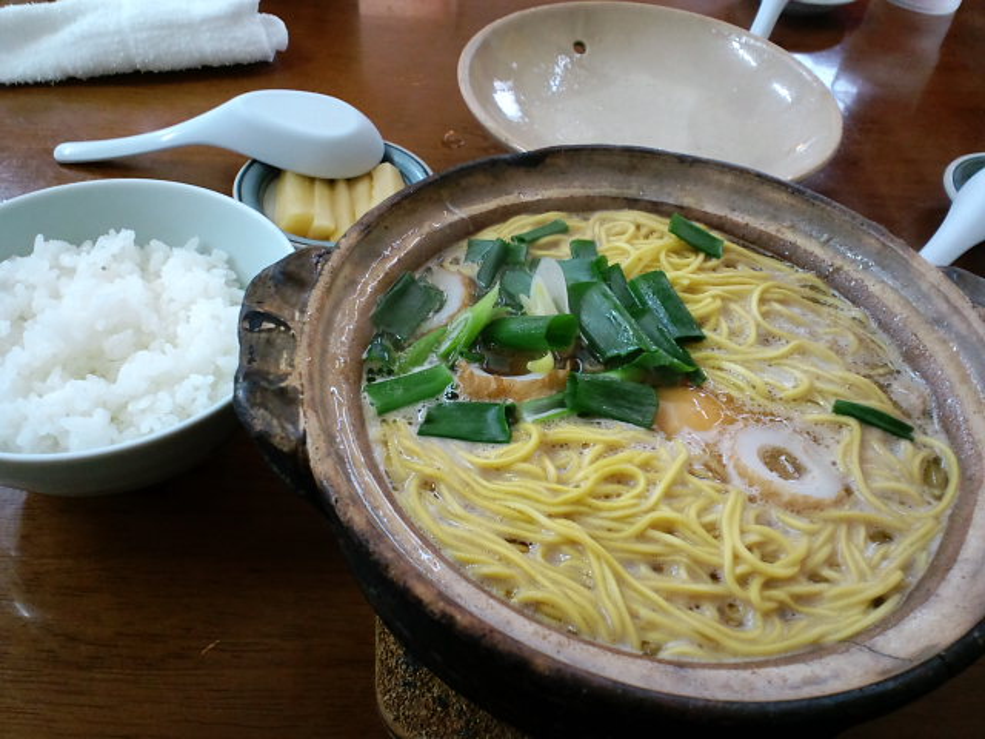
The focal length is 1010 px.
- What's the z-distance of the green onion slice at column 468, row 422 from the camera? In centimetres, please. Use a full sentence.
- From where the picture was taken, the green onion slice at column 468, row 422 is about 28.7 cm away.
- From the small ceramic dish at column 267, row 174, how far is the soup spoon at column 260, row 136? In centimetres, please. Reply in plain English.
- Straight-line distance, the small ceramic dish at column 267, row 174 to the soup spoon at column 260, row 136: 1.8 cm.
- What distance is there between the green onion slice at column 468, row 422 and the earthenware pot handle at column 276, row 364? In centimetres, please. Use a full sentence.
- The Euclidean distance from the green onion slice at column 468, row 422 to the earthenware pot handle at column 276, row 364 measures 5.7 cm.
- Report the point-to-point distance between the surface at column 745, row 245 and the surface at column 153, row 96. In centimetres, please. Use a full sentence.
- Going straight from the surface at column 745, row 245 to the surface at column 153, row 96 covers 32.6 cm.
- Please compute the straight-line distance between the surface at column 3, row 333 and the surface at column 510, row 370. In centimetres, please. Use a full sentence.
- The segment joining the surface at column 3, row 333 and the surface at column 510, row 370 has a length of 17.4 cm.
